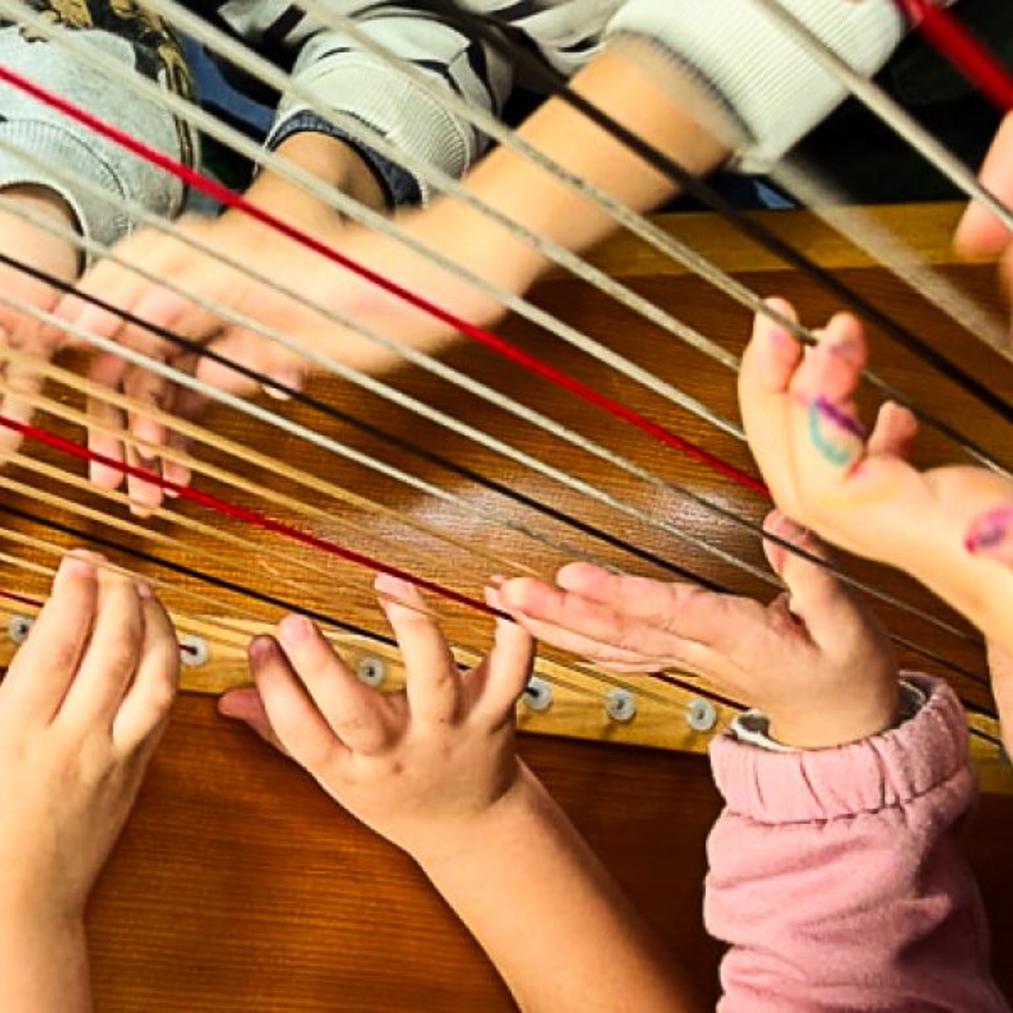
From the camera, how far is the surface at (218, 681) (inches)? Around 28.0 inches
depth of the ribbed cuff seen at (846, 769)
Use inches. Around 25.5 inches
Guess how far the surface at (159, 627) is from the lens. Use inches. Around 27.3 inches
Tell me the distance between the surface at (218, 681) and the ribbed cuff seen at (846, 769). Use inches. Around 8.3 inches
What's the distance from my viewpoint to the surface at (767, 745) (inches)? Around 26.2 inches
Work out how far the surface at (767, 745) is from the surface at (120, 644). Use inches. Around 8.3 inches
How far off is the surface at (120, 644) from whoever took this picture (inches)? Around 26.9 inches
